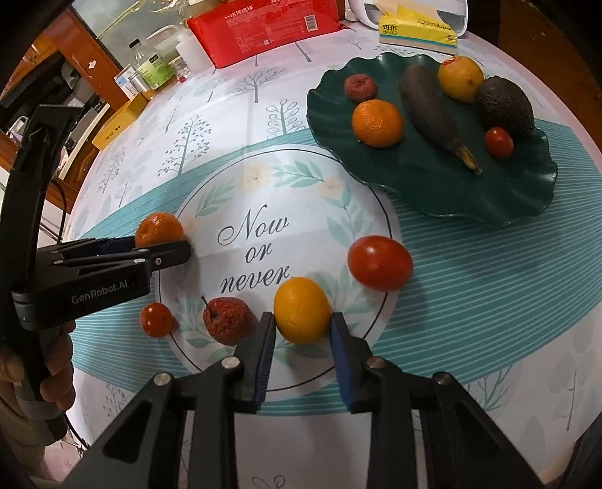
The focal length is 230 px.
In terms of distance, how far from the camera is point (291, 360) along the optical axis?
12.9 cm

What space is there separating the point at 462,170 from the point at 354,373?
159 mm

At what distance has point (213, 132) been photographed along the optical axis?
23.2 centimetres

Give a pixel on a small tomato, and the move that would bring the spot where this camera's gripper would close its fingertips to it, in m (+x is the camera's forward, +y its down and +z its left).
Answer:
[156,320], offset (0.011, 0.009, 0.108)

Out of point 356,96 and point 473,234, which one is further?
point 356,96

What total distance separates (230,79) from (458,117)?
1.150 ft

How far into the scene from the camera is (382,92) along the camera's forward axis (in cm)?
18.1

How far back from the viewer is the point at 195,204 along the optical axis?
0.19 m

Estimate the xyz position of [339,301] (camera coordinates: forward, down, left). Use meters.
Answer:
(0.134, 0.025, -0.023)

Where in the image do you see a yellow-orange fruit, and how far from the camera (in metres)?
(301, 310), 0.105 metres

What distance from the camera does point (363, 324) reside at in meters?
0.13

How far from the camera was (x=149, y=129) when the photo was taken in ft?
1.03

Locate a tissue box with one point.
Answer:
(418, 29)

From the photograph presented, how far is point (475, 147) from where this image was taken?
134 millimetres

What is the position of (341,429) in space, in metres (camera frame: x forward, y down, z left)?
(0.107, 0.100, -0.023)

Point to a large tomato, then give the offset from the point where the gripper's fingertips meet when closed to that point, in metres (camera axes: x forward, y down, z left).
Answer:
(379, 262), offset (-0.020, -0.035, -0.037)

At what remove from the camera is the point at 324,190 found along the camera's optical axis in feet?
0.53

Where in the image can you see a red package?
(271, 28)

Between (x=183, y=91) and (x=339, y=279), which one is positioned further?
(x=183, y=91)

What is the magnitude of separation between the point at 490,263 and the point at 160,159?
1.226ft

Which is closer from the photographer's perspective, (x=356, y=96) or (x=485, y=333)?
(x=485, y=333)

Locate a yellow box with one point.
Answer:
[116, 125]

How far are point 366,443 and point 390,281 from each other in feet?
0.32
